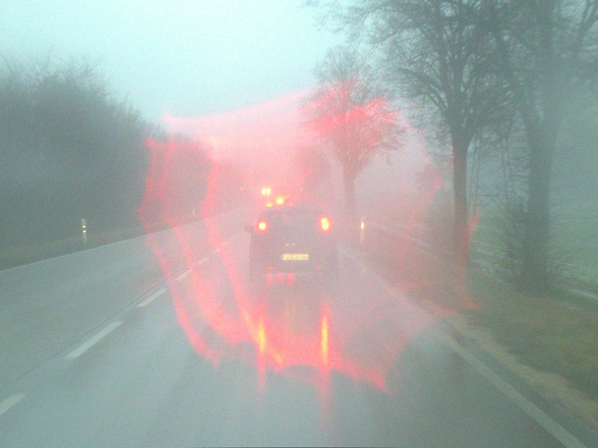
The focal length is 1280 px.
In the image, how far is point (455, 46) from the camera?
1098 inches

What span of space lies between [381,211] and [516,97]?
15.6m

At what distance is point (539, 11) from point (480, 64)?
5.70 metres

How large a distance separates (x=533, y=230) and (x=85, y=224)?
65.0 ft

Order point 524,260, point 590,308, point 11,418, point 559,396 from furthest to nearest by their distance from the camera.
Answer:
1. point 524,260
2. point 590,308
3. point 559,396
4. point 11,418

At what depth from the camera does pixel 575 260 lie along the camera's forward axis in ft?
89.0

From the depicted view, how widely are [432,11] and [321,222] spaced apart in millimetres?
5058

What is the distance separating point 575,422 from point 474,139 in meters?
29.9

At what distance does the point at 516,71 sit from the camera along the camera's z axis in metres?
27.2

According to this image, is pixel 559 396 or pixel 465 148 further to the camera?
pixel 465 148

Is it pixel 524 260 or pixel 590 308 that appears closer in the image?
pixel 590 308

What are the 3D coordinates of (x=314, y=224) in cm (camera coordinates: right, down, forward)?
(27, 0, 2254)

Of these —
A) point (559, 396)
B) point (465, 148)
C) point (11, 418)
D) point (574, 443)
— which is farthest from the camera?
point (465, 148)

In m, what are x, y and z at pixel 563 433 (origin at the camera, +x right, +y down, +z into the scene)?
(1.76, 1.39, 8.55)

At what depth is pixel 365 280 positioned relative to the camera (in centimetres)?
2232

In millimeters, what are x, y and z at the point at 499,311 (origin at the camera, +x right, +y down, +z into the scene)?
(2797, 1212, 17885)

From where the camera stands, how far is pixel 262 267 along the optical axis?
73.6 feet

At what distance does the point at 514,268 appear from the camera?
27.5m

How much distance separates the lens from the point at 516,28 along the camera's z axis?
2693cm

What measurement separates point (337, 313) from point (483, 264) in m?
16.9

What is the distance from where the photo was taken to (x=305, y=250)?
22.5 meters

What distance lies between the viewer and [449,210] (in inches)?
1533

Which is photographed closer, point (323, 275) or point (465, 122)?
point (323, 275)
